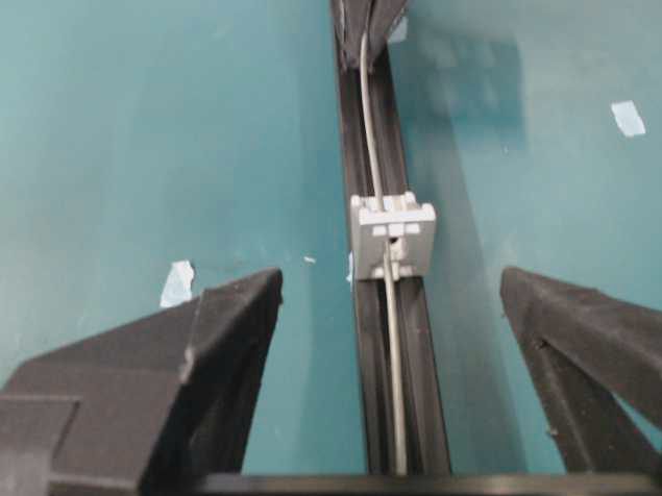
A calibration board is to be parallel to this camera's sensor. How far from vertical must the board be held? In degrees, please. 55
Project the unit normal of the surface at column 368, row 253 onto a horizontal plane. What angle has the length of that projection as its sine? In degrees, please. 88
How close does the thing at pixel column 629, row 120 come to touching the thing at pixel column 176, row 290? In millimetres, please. 176
